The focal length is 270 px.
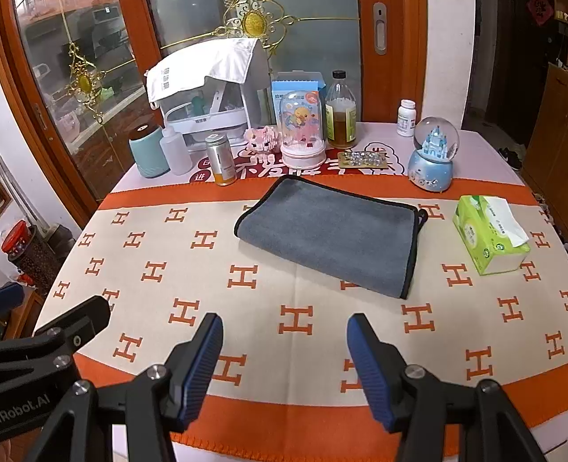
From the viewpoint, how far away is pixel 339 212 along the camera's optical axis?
485 mm

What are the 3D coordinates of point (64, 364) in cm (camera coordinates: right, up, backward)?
(-7.8, -4.5, -6.3)

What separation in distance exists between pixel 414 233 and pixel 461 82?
2.025 ft

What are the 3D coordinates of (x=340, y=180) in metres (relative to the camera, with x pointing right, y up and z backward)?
(0.120, 0.107, -0.565)

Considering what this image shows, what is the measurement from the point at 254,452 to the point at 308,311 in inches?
8.13

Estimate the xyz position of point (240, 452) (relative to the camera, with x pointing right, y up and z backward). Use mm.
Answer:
(-52, -260, -240)

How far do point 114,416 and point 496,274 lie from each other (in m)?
0.511

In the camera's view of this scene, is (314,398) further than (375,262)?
No

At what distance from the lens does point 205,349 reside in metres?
0.089

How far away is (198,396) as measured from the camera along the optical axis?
0.075 m

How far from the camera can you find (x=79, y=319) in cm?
10.1

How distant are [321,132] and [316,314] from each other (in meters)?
0.424

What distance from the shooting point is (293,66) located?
2.338ft

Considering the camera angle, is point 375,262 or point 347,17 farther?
point 347,17

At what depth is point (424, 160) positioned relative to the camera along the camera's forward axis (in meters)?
0.482

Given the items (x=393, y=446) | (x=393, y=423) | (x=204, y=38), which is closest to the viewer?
(x=393, y=423)

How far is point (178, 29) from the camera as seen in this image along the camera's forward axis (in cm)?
61.7

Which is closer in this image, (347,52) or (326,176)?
(326,176)

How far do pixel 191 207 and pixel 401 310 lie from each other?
45.5 cm

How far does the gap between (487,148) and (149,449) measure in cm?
93.0

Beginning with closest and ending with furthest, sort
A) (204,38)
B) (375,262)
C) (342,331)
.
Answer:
(342,331), (375,262), (204,38)

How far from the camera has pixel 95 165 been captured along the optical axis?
1069mm

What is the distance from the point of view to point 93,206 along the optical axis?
1206 mm
